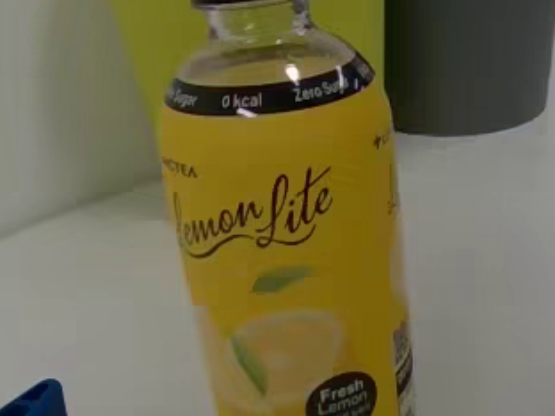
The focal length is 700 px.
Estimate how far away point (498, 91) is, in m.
0.571
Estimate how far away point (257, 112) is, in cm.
16.0
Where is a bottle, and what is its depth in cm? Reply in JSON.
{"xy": [280, 182], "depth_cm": 16.3}
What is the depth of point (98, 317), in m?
0.400
